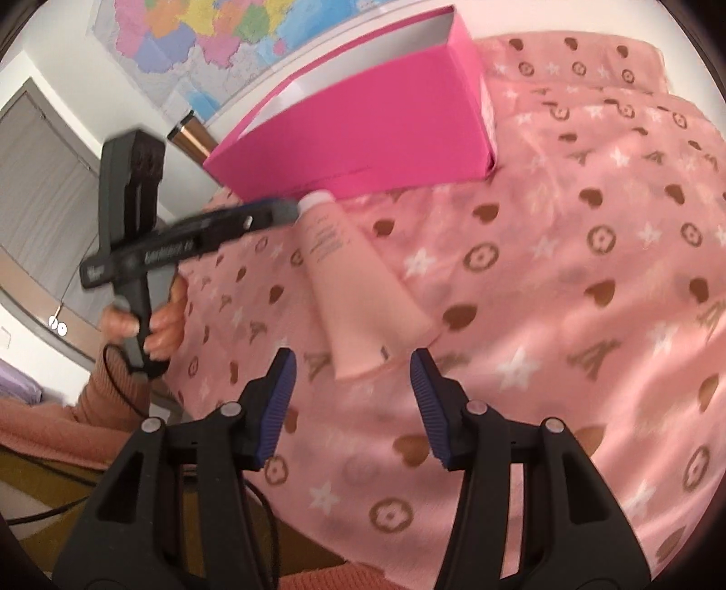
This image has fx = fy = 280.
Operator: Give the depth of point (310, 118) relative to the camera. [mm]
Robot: Around 182 mm
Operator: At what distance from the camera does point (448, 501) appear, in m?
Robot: Around 0.088 m
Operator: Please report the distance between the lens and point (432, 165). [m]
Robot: Around 0.189 m
